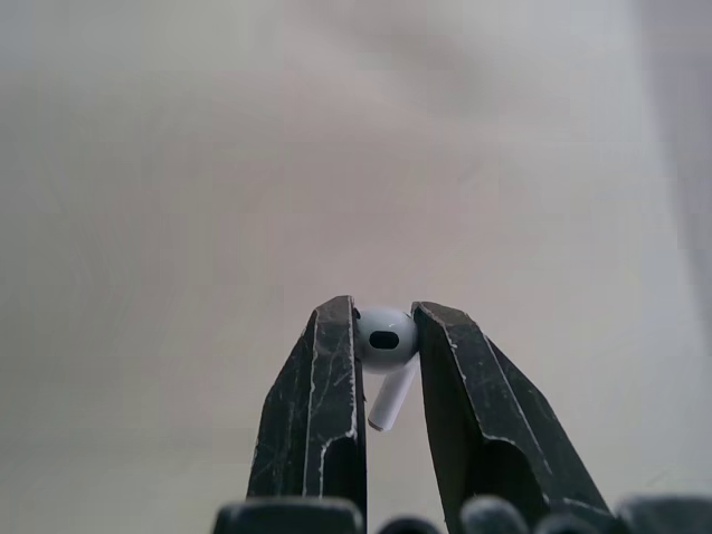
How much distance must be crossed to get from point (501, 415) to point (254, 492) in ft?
0.11

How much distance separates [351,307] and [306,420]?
33 mm

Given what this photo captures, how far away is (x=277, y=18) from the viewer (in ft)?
0.63

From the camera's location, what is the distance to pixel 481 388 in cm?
6.5

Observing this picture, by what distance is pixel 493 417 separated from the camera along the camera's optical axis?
0.200 feet

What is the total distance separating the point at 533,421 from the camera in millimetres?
61

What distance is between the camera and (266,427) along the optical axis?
6.2 centimetres

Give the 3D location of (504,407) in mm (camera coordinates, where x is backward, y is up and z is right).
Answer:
(-62, -20, 21)

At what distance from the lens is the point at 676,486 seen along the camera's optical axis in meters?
0.22

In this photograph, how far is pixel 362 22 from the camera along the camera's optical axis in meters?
0.21

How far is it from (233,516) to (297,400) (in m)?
0.02

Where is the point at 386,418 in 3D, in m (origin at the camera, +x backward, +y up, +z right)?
(-0.113, -0.039, 0.008)

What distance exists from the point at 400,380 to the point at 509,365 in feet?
0.13

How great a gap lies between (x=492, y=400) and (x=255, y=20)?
18.8 centimetres

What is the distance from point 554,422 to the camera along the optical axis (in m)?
0.06

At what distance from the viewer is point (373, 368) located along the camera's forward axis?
0.09 metres

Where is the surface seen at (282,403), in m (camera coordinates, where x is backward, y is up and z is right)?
(-0.064, -0.020, -0.011)
